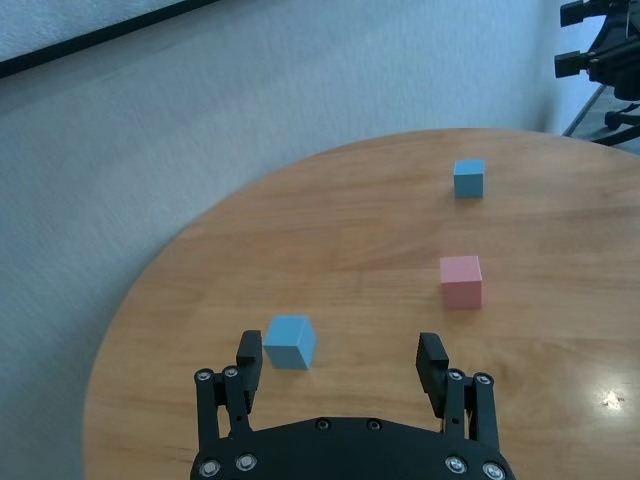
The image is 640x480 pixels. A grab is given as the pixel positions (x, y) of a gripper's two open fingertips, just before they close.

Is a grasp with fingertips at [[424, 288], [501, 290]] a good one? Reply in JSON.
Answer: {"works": true}

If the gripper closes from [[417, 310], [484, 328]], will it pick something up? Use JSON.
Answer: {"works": false, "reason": "misses"}

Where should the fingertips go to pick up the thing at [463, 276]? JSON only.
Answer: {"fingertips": [[429, 289], [495, 289]]}

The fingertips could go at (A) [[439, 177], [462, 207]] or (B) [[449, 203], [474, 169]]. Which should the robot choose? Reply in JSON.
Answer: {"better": "B", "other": "slips"}

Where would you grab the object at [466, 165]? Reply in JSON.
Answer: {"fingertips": [[446, 186], [495, 184]]}

